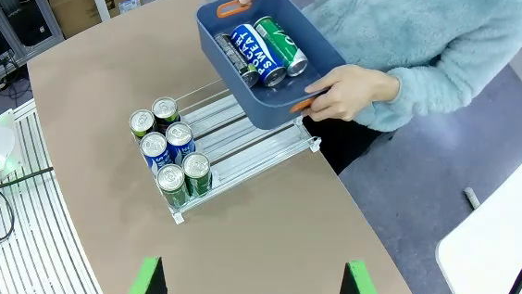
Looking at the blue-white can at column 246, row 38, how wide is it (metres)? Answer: Roughly 0.044 m.
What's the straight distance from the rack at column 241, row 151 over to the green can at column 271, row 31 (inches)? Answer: I'd say 11.2 in.
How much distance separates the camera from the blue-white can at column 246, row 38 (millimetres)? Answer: 603 mm.
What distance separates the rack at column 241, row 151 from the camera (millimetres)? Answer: 772 mm.
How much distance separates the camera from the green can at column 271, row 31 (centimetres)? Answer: Approximately 60.7 cm.
